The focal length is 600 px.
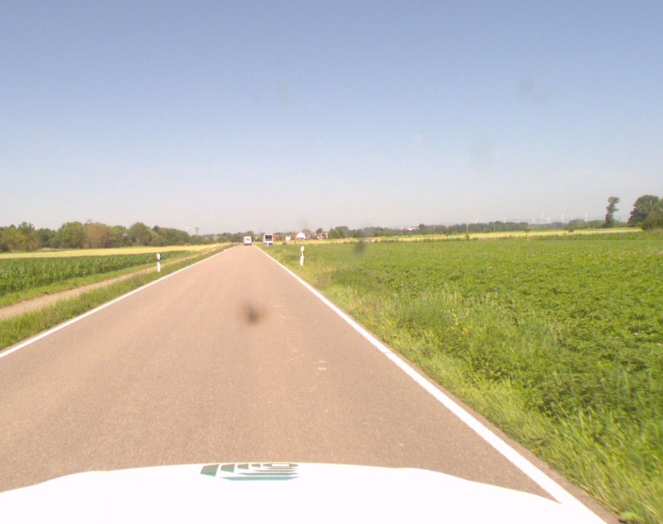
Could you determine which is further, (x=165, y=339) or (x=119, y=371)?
(x=165, y=339)

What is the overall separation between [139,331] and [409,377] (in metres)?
5.07

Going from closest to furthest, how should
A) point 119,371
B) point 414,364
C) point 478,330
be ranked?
1. point 119,371
2. point 414,364
3. point 478,330

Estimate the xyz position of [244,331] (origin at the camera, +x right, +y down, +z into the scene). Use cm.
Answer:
(-147, 110, 966)

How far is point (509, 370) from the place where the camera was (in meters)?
6.10

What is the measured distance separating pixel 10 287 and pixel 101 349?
15.6 metres

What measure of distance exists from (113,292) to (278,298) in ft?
18.8

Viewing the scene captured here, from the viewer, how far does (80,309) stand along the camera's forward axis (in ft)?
43.4

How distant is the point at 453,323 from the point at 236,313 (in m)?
4.50

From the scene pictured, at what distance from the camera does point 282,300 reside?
14.4m

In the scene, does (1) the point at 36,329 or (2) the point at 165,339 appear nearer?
(2) the point at 165,339

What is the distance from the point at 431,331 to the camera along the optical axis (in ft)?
27.5

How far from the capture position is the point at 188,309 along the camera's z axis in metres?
12.8

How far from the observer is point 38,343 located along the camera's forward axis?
9.28 meters

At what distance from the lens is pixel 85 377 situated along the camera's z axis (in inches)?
261

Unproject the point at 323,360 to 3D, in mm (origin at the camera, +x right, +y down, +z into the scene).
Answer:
(-152, 1178, 7416)

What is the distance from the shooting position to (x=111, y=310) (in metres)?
13.4

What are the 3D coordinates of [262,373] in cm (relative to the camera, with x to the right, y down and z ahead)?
(-83, 123, 679)

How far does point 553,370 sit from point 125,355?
5140mm

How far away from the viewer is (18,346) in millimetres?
8982

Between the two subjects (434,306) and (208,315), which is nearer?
(434,306)

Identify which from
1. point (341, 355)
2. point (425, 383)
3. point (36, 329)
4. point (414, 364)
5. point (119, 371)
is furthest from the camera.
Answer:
point (36, 329)

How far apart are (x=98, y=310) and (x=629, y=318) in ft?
35.5
